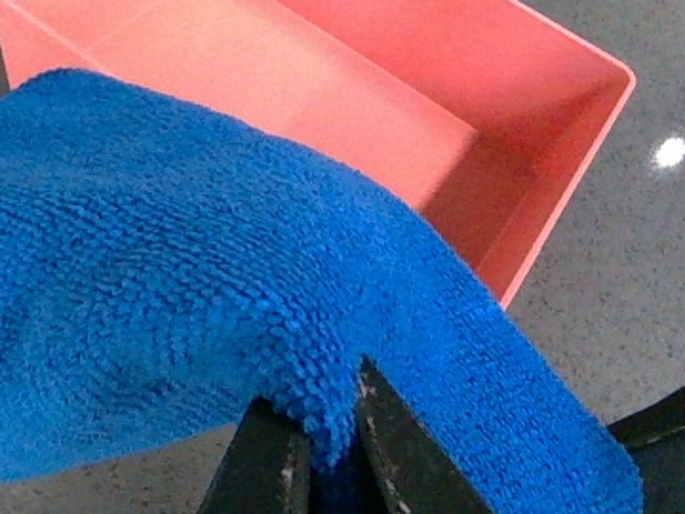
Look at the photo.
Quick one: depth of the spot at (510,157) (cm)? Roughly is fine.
~57 cm

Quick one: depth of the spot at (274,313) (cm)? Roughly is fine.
~9 cm

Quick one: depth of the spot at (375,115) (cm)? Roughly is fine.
~56 cm

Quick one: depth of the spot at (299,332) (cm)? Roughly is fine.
~9 cm

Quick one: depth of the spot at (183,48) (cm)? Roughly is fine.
~54 cm

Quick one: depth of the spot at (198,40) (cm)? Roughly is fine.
~55 cm

